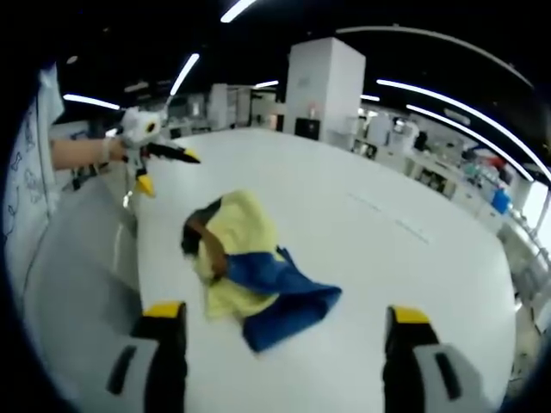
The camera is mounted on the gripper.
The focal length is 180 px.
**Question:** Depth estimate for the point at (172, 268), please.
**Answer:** 249 millimetres

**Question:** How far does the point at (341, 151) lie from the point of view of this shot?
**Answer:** 1135 millimetres

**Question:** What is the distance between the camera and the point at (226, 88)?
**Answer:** 4584 millimetres

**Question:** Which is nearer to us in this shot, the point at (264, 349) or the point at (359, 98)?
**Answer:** The point at (264, 349)

